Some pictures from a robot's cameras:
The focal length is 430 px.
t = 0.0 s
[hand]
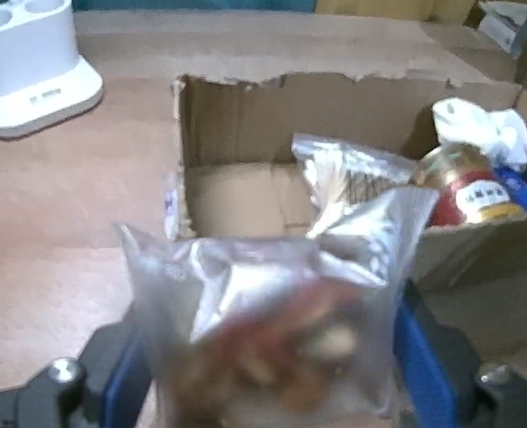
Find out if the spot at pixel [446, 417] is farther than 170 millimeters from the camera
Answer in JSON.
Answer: {"estimate": false}
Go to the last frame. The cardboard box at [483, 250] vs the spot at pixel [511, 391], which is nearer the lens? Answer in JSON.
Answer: {"estimate": "spot at pixel [511, 391]"}
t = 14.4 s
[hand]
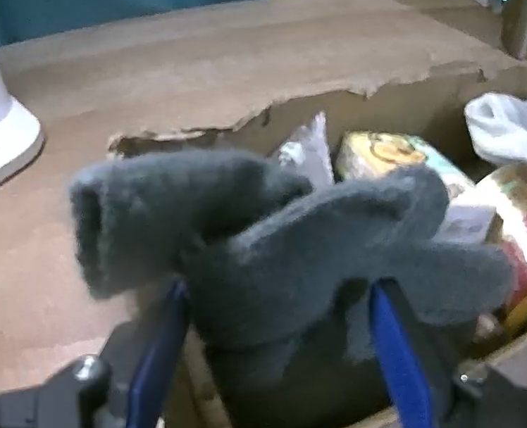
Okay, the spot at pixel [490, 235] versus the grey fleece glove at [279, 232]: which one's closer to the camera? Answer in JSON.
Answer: {"estimate": "grey fleece glove at [279, 232]"}
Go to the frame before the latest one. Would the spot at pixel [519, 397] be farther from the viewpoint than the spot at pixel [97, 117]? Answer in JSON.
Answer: {"estimate": false}
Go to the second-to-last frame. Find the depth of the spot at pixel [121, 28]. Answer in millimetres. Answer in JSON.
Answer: {"estimate_mm": 414}
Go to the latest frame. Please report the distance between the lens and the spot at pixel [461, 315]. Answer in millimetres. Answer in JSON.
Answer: {"estimate_mm": 132}
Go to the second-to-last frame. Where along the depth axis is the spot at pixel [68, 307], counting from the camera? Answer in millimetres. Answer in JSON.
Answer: {"estimate_mm": 203}
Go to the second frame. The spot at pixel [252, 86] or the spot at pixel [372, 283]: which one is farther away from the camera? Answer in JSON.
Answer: {"estimate": "spot at pixel [252, 86]"}
